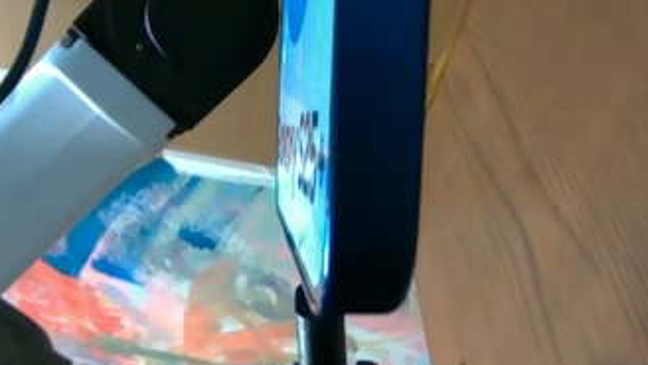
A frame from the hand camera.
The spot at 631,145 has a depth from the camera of 41.4 cm.
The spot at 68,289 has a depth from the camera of 104.5 cm.
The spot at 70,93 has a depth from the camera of 23.8 cm.
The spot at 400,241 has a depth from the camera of 5.3 cm.
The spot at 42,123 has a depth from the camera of 24.4 cm.
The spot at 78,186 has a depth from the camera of 25.9 cm.
